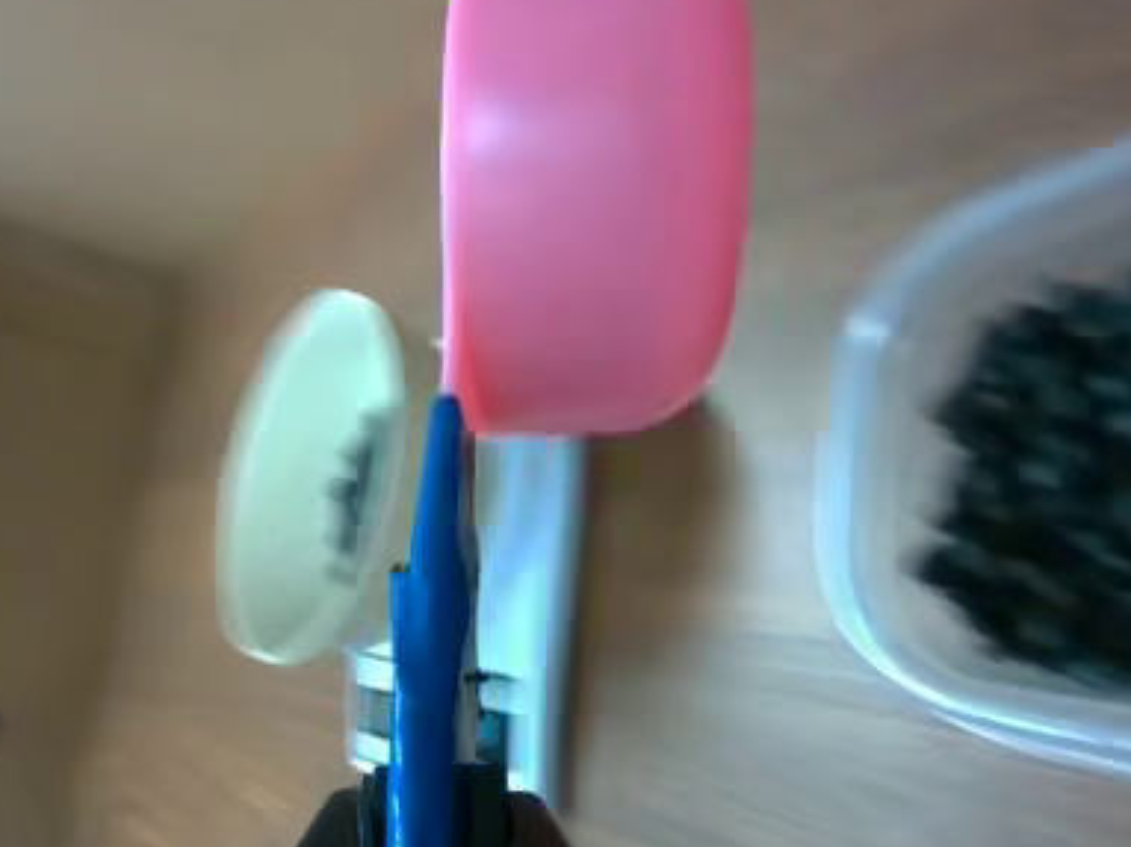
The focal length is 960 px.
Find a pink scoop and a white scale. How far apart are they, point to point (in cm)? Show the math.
Pink scoop: at (600, 81), depth ≈ 10.2 cm
White scale: at (527, 464), depth ≈ 40.6 cm
Gap in the image plane ≈ 3.9 cm
Depth gap = 40.6 - 10.2 = 30.4 cm
Distance = √(gap in the image plane² + depth gap²) = √(3.9² + 30.4²) = 30.6 cm
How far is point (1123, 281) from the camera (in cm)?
19.9
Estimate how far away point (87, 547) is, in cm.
111.9
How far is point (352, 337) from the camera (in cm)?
46.1
